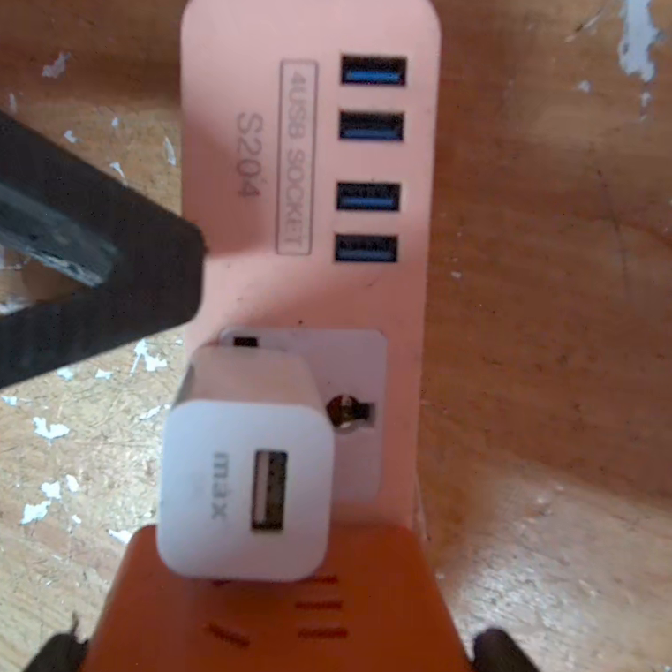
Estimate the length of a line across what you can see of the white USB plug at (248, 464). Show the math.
Real size ≈ 2.5 cm
Edges: (163, 459), (333, 469)
Size in the image = sqrt((333 - 163)^2 + (469 - 459)^2) = 170 px
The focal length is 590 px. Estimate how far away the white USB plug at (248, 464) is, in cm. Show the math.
Depth = focal length * real size / size in the image = 590 * 2.5 / 170 = 8.7 cm
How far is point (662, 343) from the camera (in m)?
0.131
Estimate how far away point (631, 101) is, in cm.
12.9
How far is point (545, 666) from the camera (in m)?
0.147
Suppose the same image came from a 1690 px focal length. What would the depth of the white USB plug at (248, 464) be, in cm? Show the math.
Depth = focal length * real size / size in the image = 1690 * 2.5 / 170 = 24.9 cm
